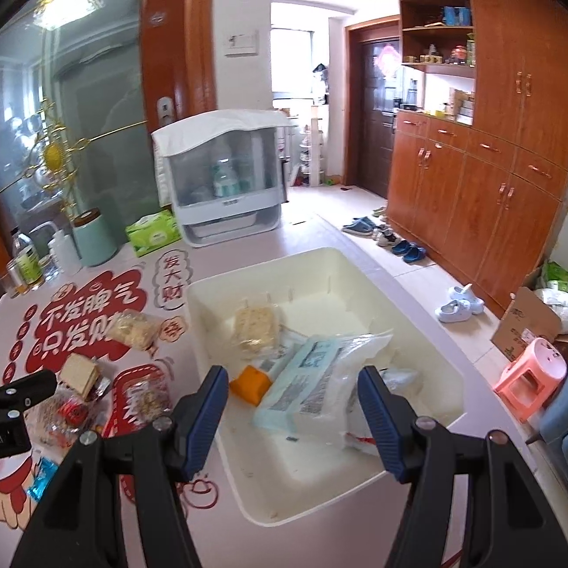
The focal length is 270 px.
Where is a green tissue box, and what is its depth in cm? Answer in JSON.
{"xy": [154, 232], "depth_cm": 55.5}
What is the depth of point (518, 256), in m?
1.063
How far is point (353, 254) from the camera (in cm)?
53.7
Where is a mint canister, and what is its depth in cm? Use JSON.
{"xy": [93, 238], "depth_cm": 50.8}
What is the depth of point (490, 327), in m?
1.250
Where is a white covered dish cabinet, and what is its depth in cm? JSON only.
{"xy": [226, 175], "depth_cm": 50.2}
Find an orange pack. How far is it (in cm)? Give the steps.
Pixel: (251, 385)
Edges: (238, 376), (265, 394)
Apparent span = √((265 − 238)² + (394 − 376)²) = 32 px
Actual span ≈ 3.8 cm
Distance = focal length × actual span / apparent span = 270 × 3.8 / 32 = 32.1 cm
